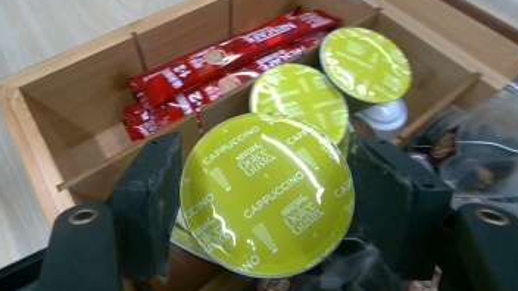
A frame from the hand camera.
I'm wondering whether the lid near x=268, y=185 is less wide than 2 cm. No
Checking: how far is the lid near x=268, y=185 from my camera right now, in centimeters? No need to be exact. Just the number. 9
